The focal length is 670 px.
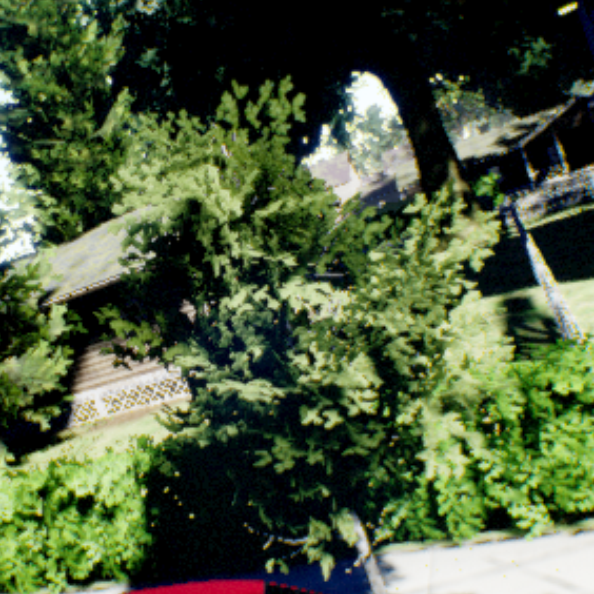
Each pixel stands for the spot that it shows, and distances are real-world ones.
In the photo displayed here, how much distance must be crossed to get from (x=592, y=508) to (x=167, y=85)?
26.2 metres

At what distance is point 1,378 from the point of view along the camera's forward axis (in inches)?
740

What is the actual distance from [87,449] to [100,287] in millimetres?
5522

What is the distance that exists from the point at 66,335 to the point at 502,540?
53.1 ft

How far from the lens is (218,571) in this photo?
9.05 m

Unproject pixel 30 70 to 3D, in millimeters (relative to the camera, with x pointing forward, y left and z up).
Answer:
(26124, 11169, 9457)

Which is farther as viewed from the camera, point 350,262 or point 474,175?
point 474,175

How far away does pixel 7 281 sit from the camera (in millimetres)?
18703

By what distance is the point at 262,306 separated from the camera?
17.5 ft

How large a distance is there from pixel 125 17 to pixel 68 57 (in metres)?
4.25

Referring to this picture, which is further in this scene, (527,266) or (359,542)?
(527,266)

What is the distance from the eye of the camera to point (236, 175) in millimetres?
5499

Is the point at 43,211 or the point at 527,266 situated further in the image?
the point at 43,211

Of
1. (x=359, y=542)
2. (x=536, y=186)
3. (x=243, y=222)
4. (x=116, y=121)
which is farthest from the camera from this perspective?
(x=536, y=186)

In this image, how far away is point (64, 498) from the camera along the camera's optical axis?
959cm

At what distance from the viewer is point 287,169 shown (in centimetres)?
541

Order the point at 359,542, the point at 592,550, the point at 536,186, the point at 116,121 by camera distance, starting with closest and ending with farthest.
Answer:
the point at 359,542 → the point at 592,550 → the point at 116,121 → the point at 536,186

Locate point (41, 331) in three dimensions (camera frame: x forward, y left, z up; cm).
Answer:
(1920, 777, -103)

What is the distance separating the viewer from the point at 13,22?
26.0 meters

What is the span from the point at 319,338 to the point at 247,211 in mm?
1299

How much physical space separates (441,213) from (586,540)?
13.7 feet

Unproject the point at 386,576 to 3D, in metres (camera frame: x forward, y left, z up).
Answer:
(7.89, -0.88, -3.06)

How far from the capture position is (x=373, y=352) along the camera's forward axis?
5.84 meters
